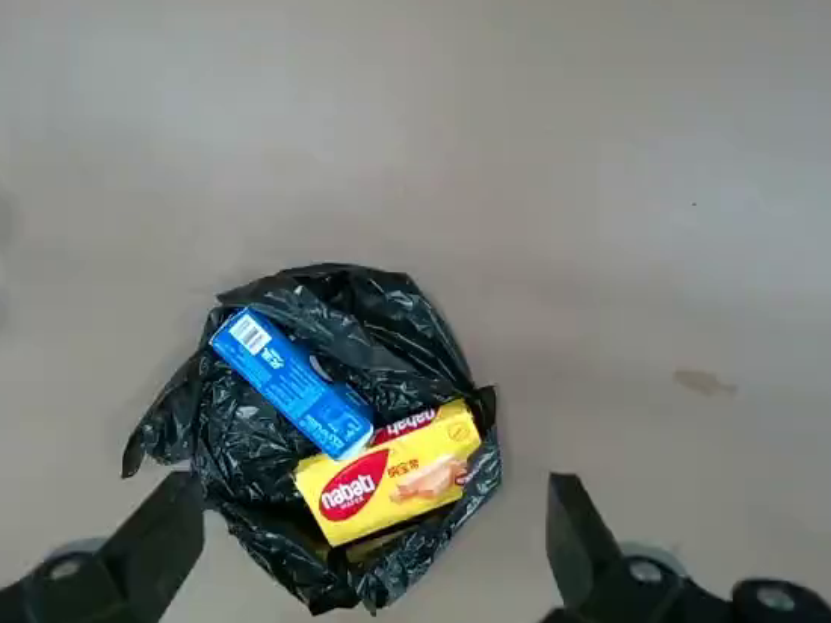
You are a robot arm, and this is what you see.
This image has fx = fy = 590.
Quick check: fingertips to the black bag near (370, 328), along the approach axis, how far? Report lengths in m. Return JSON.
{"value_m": 0.437}
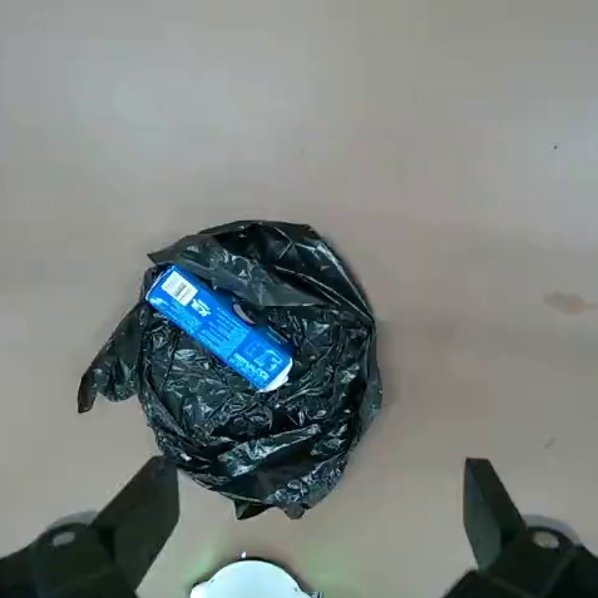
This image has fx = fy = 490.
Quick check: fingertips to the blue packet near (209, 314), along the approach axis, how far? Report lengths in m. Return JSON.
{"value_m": 0.402}
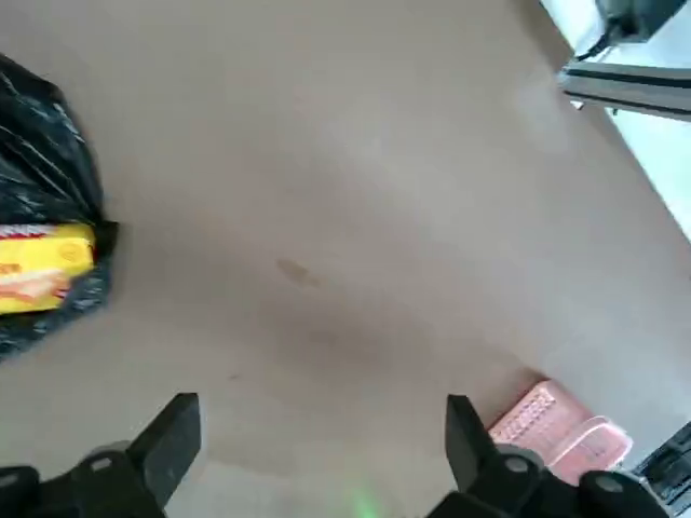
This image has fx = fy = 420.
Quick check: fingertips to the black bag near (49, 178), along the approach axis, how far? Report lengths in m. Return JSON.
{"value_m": 0.287}
